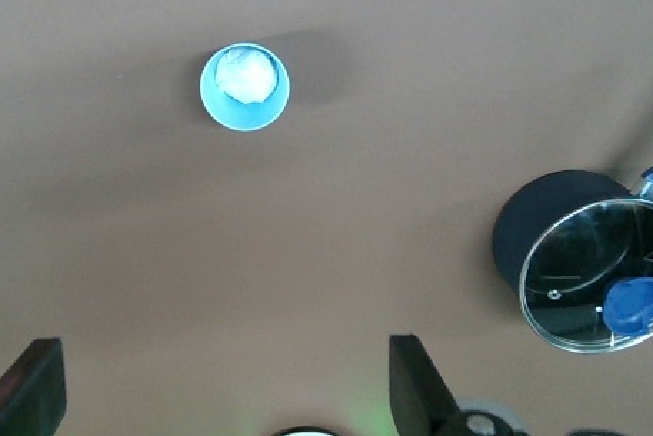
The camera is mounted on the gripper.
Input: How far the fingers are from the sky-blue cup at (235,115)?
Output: approximately 39.0 cm
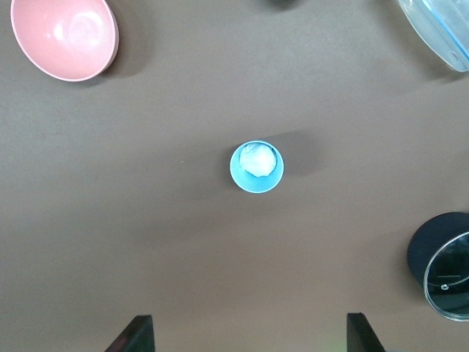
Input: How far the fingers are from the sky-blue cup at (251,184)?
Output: approximately 38.4 cm
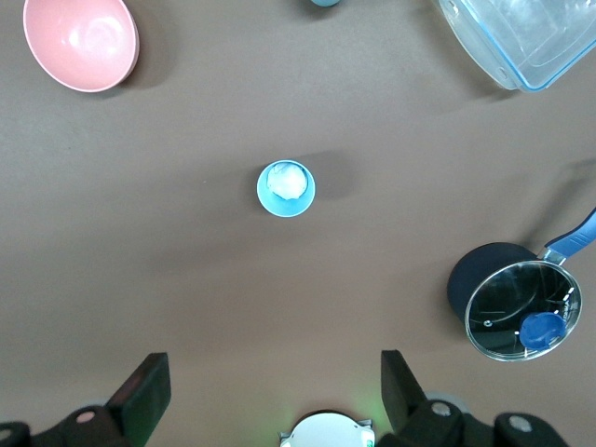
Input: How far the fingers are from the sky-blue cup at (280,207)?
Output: approximately 38.9 cm
